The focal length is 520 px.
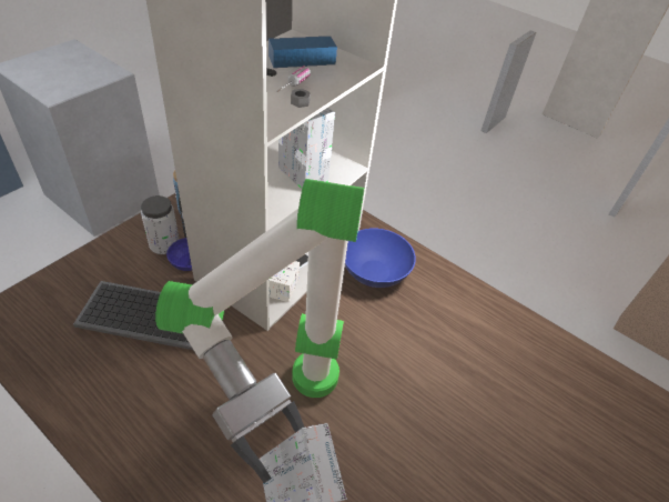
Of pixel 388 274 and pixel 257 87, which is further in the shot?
pixel 388 274

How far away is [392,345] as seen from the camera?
119.6cm

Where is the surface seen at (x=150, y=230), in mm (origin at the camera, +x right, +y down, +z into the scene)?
(-448, -50, 1266)

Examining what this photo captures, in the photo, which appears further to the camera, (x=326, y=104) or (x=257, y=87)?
(x=326, y=104)

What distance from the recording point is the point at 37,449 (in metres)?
1.85

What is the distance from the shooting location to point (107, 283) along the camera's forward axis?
123.3 centimetres

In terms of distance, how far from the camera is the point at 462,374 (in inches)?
45.61

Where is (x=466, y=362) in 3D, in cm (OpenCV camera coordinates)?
(29.9, 25.3, 118.2)

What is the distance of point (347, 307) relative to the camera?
1.26m

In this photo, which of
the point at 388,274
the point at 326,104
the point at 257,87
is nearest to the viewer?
the point at 257,87

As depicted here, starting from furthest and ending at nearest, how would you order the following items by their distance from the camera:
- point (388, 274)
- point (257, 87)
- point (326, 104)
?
point (388, 274) > point (326, 104) > point (257, 87)

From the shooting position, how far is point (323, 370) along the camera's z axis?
1.05 metres

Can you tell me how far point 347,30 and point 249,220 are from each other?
1.417 ft

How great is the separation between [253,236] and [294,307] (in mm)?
303

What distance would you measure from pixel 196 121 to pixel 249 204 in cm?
16.9

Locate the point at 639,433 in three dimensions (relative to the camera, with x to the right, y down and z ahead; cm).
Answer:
(63.9, 38.3, 109.6)

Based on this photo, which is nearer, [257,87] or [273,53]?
[257,87]

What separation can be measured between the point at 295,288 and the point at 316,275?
487 millimetres

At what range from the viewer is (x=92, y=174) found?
7.844 feet

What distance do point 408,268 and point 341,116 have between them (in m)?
0.41

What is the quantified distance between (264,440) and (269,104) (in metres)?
0.64

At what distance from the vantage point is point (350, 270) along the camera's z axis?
1263mm

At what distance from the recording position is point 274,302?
1245 mm
